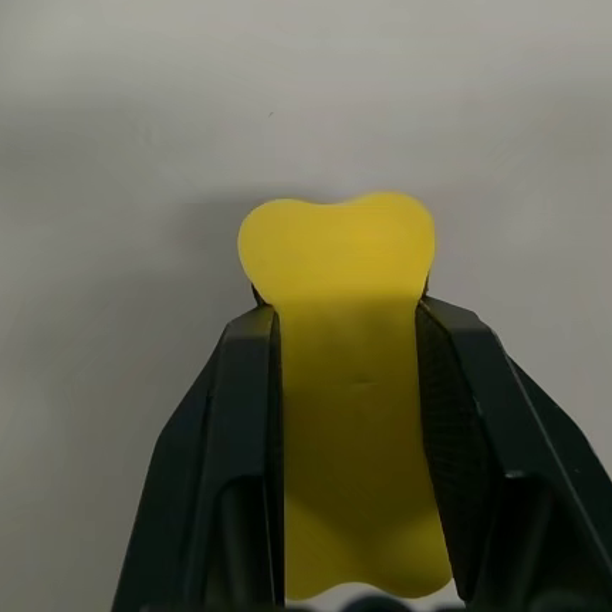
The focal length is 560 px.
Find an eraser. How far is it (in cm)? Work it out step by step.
Pixel: (342, 257)
Edge pixels: (334, 204), (352, 581)
Size in the image = √((352 - 334)² + (581 - 204)²) = 377 px
True size ≈ 6.0 cm
Depth = focal length × true size / size in the image = 560 × 6.0 / 377 = 8.9 cm
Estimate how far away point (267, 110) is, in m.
0.153
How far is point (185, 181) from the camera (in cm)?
14.4
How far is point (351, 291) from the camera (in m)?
0.093
